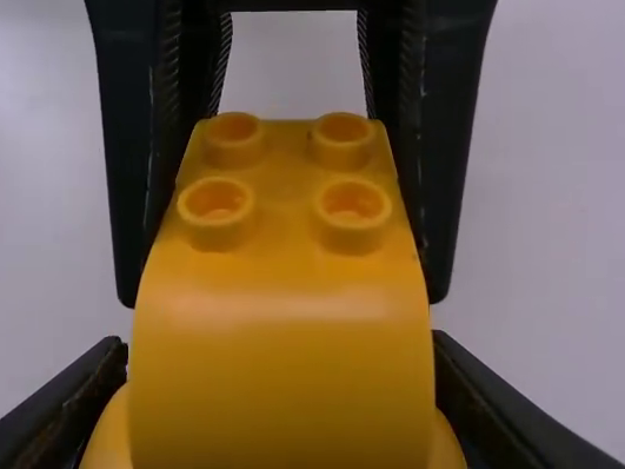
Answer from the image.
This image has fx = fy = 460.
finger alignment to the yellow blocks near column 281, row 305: Right: 0 centimeters; up: 4 centimeters
